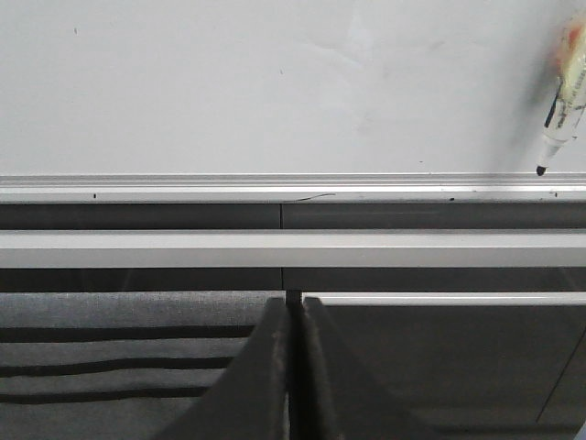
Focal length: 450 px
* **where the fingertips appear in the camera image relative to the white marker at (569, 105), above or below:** below
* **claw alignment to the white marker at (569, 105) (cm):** right 14.0; up 3.7
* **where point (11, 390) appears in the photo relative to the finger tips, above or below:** below
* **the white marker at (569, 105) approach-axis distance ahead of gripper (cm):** 13.1
